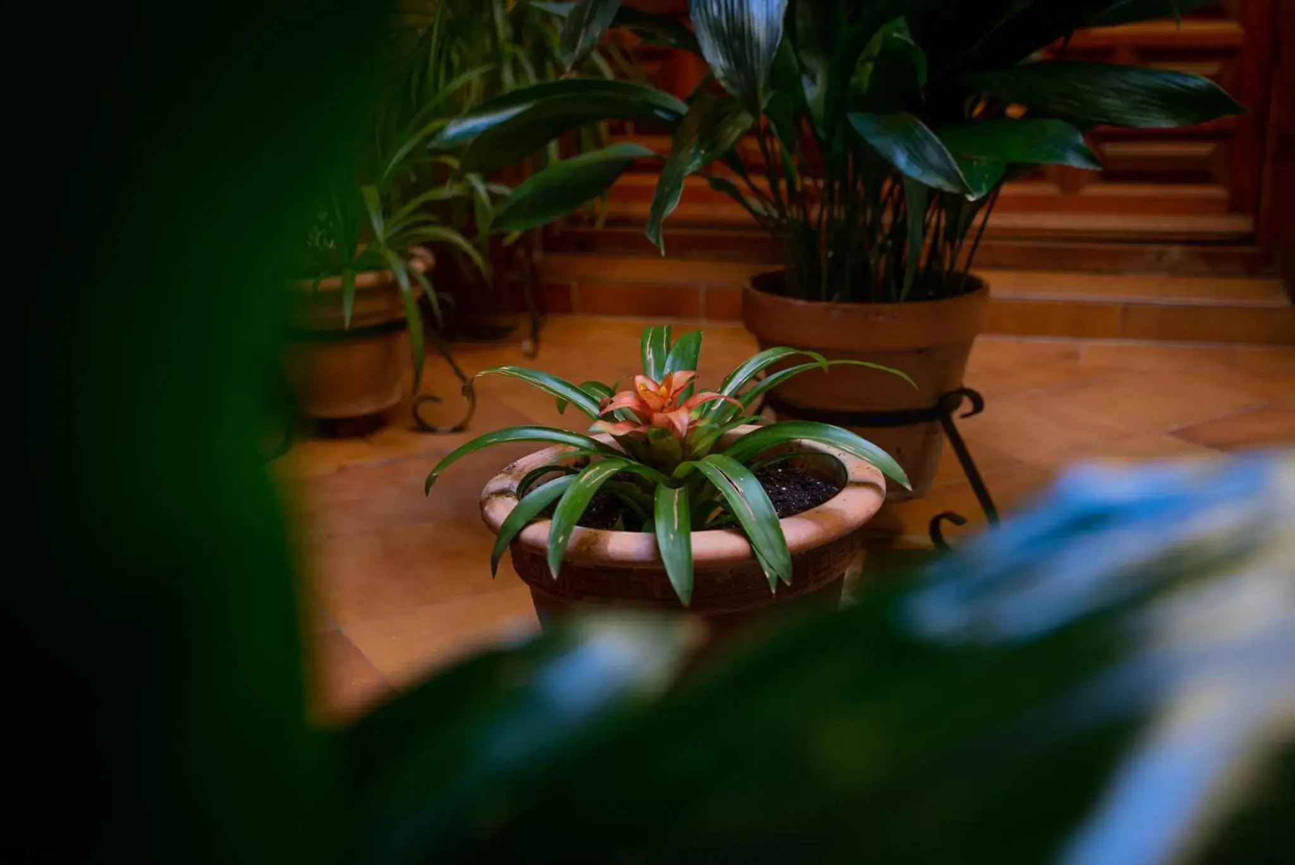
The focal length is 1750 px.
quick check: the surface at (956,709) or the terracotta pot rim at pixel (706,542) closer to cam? The surface at (956,709)
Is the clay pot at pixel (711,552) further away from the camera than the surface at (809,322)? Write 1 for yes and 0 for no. 0
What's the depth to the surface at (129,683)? About 22.6 in
